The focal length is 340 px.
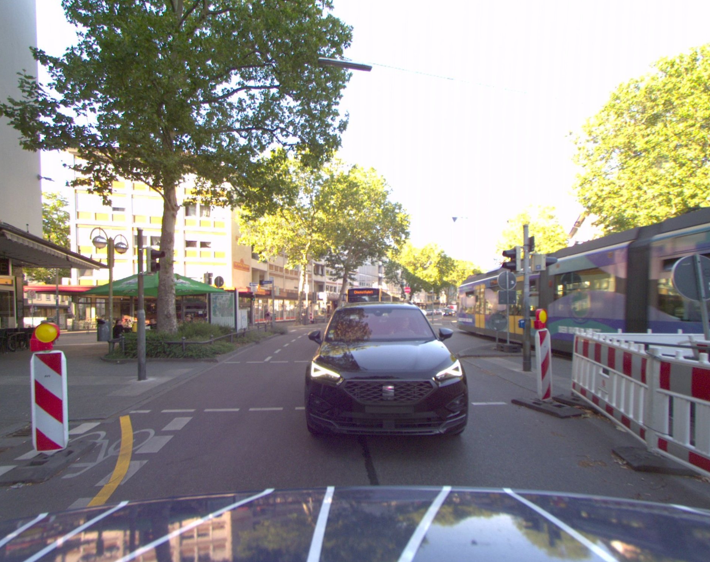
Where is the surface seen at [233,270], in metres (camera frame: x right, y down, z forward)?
(-11.66, -0.91, 31.91)

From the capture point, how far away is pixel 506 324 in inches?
471

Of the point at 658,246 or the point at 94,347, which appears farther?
the point at 94,347

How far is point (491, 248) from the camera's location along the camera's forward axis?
6448cm

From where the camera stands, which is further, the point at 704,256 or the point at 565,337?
the point at 565,337

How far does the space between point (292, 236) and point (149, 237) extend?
12.9 m

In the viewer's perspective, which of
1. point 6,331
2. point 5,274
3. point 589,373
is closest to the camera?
point 589,373

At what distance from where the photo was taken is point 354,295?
24.5m

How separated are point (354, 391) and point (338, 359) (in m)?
0.80

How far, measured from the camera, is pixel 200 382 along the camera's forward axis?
7614 mm

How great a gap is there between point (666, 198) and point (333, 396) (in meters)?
31.6

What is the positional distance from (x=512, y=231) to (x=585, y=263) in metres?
52.9

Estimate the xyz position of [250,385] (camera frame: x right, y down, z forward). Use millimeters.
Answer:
(-2329, 2296, 7238)

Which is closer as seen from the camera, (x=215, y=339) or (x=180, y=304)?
(x=215, y=339)

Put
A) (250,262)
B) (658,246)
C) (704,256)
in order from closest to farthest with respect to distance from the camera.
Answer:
(704,256), (658,246), (250,262)

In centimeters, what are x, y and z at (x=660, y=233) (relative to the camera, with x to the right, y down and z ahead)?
(615, -91, 759)

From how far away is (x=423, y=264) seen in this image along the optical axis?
77512 mm

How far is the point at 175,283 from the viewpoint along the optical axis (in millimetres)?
11444

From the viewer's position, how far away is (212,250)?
1231 inches

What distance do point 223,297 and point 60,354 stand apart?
653 centimetres

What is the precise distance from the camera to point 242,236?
3434 centimetres

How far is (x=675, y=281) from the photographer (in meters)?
4.75

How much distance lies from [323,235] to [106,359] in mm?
24537
